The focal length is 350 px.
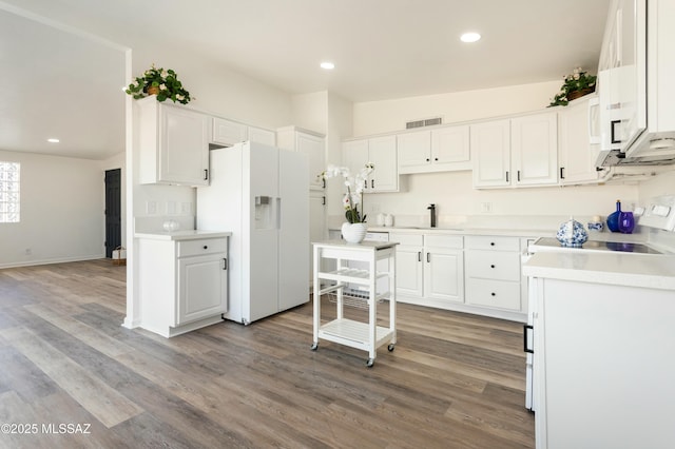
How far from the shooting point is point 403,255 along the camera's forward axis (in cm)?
414

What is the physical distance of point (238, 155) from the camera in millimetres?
3412

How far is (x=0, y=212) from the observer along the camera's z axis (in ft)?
23.6

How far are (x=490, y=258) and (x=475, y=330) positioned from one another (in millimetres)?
783

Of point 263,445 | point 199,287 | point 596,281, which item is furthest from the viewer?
point 199,287

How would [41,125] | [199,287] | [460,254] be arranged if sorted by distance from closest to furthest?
[199,287], [460,254], [41,125]

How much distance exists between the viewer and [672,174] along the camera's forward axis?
2.07 m

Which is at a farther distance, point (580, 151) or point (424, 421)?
point (580, 151)

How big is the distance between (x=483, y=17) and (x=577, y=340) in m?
2.68

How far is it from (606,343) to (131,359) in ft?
9.43

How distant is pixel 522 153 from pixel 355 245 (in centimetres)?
234

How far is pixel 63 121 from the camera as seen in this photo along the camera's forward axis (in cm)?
566

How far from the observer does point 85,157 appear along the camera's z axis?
8.10m

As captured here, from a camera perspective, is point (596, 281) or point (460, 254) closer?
point (596, 281)

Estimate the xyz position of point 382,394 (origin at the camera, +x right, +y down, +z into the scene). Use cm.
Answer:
(27, 102, 212)

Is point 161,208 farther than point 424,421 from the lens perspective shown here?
Yes

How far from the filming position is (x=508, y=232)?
3543 millimetres

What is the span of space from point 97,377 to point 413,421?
2.04 m

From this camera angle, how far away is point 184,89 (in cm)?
348

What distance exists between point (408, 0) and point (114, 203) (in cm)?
805

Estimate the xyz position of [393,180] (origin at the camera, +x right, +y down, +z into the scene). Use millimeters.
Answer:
(731, -567, 4594)

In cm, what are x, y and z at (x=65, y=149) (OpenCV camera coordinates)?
(-556, -154, 726)

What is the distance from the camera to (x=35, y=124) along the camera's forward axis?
5.67m
